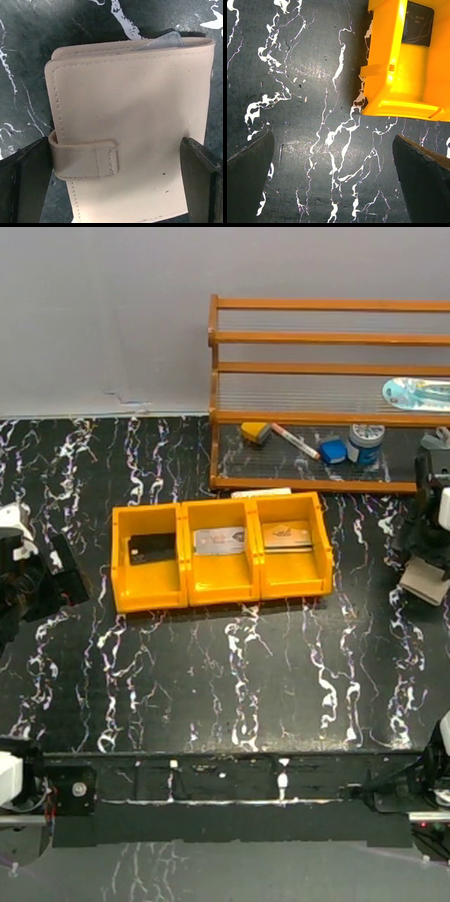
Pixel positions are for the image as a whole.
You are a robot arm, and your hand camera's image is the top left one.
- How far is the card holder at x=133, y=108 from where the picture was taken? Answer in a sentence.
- Seen from the camera, the card holder at x=133, y=108 lies at a depth of 0.130m.
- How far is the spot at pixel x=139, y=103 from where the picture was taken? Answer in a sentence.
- Seen from the camera, the spot at pixel x=139, y=103 lies at a depth of 0.129m.
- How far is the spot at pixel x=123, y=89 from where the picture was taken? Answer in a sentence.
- Seen from the camera, the spot at pixel x=123, y=89 lies at a depth of 0.125m.
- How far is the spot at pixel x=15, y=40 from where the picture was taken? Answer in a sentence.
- Seen from the camera, the spot at pixel x=15, y=40 lies at a depth of 0.132m.
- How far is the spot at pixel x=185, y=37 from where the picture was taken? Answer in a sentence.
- Seen from the camera, the spot at pixel x=185, y=37 lies at a depth of 0.131m.
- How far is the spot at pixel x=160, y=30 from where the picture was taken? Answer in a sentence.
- Seen from the camera, the spot at pixel x=160, y=30 lies at a depth of 0.132m.
